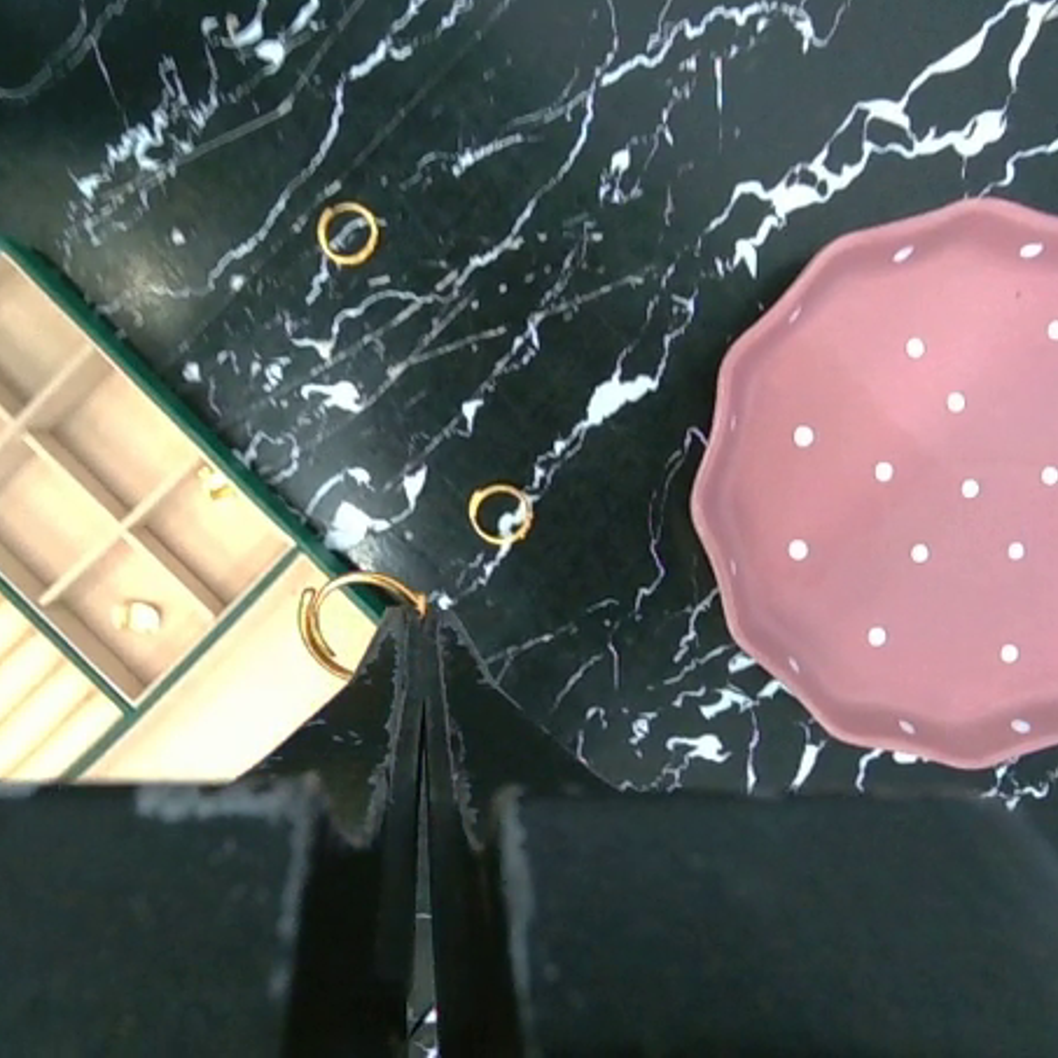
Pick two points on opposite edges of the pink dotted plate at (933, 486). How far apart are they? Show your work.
Physical size ~ 19.0 cm
Opposite edges: (930, 213), (930, 757)
Size in pixels = 757 - 213 = 544 px
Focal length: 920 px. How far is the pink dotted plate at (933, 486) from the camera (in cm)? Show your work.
Distance from the camera = focal length * physical size / size in pixels = 920 * 19.0 / 544 = 32.1 cm
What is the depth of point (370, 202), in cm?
33.0
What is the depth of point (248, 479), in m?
0.323
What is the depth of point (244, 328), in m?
0.334
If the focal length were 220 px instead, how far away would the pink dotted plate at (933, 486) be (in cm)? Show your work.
Distance from the camera = focal length * physical size / size in pixels = 220 * 19.0 / 544 = 7.7 cm
